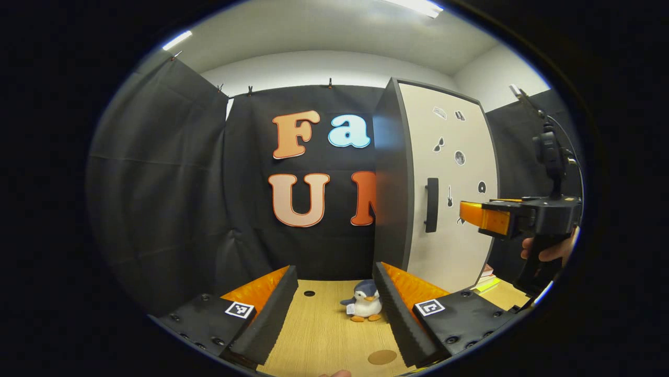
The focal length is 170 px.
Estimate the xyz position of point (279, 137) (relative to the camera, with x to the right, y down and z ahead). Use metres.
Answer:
(-0.318, -0.333, 0.853)

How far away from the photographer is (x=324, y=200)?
33.72 inches

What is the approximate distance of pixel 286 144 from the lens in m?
0.86

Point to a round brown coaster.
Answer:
(381,357)

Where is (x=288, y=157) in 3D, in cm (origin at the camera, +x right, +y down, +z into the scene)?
(-26.2, -20.2, 85.9)

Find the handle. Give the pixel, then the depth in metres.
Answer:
(431, 204), 0.354 metres

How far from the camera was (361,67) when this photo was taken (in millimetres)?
899

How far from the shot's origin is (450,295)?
6.4 centimetres

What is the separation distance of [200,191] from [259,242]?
46.7 centimetres

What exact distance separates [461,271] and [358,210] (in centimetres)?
58.7

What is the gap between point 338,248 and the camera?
2.821 ft

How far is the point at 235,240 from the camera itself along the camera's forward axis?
0.78m

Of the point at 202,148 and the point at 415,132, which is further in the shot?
the point at 202,148

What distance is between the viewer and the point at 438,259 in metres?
0.39

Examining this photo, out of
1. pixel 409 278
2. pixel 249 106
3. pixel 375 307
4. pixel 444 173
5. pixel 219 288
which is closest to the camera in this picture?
pixel 409 278

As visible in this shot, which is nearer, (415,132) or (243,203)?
(415,132)

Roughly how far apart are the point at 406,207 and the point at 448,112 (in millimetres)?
364

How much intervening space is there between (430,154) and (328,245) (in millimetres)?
707

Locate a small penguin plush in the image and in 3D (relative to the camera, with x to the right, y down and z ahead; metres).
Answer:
(366,306), at (0.107, 0.487, 0.484)

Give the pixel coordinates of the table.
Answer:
(324,335)

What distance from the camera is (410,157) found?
0.39 metres
